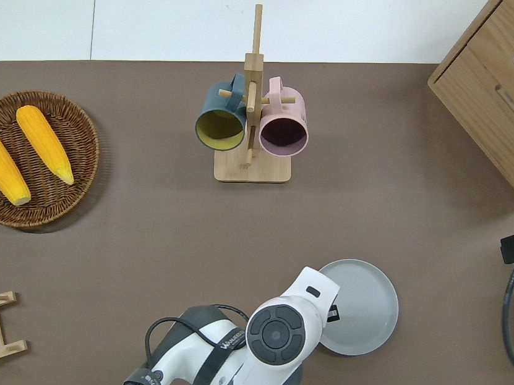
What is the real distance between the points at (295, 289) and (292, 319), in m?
0.143
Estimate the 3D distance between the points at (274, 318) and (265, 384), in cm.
8.0
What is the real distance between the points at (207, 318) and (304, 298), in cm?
15.0
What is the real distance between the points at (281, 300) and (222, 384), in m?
0.128
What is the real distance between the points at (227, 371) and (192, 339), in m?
0.059
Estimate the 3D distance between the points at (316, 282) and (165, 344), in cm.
23.8
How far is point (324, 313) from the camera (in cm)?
62.9
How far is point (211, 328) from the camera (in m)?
0.559
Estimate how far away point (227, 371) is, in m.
0.533
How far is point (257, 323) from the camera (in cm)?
50.4
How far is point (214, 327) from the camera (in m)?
0.563
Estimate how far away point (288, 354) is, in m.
0.491
